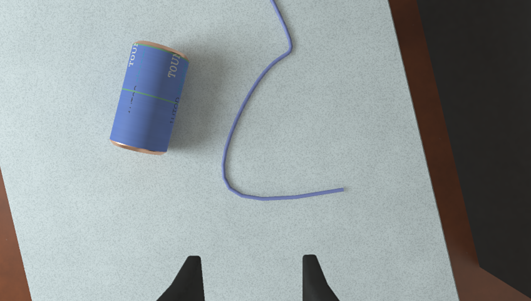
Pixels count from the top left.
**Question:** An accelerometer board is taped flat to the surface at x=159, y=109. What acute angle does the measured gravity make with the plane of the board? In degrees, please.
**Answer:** 46

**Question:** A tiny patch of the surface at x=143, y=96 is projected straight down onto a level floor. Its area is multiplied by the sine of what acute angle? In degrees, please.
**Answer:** 80

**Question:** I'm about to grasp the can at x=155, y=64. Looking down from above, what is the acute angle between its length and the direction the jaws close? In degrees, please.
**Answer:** 74

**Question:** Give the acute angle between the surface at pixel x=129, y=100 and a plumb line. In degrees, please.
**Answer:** 74

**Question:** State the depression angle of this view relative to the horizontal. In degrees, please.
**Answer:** 87

